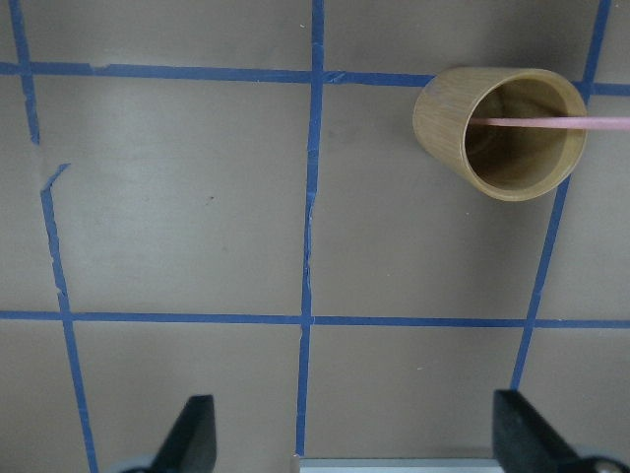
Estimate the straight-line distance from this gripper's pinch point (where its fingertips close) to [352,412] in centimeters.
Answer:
39.1

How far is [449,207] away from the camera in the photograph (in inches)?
17.21

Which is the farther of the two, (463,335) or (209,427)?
(463,335)

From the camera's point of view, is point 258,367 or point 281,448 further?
point 281,448

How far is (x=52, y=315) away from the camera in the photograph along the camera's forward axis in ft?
1.532

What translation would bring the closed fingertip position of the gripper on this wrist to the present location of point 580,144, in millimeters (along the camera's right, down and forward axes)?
(155, -116, 129)

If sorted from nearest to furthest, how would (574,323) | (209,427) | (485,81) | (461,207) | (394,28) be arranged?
(209,427) < (485,81) < (394,28) < (461,207) < (574,323)

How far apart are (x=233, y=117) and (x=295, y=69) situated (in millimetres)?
68

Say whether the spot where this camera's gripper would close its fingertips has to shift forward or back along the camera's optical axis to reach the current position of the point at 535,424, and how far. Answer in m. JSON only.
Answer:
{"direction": "back", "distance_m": 0.039}

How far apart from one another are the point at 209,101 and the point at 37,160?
165mm

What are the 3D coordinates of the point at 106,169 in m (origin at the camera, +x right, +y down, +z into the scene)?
(-0.191, -0.060, 0.415)

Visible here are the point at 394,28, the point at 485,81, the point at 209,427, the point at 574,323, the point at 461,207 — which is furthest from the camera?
the point at 574,323

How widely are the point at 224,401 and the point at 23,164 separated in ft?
1.031

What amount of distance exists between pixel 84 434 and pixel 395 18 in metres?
0.545

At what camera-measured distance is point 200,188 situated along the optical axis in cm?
42.4

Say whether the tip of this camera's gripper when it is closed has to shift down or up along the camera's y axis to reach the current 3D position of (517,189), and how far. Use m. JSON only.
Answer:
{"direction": "up", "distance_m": 0.089}

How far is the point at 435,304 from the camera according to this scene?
0.475 m

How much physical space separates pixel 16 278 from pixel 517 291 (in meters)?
0.504

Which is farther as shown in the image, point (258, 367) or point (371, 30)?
point (258, 367)

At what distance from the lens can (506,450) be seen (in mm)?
135

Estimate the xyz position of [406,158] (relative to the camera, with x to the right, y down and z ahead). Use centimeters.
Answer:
(8.1, -7.2, 41.9)

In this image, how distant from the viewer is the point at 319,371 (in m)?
0.501

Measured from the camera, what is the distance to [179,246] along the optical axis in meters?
0.444

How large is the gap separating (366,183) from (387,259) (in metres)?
0.081

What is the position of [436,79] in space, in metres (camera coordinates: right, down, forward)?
(0.100, -0.131, 0.382)

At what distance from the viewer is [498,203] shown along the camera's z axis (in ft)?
1.434

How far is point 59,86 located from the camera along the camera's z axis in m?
0.388
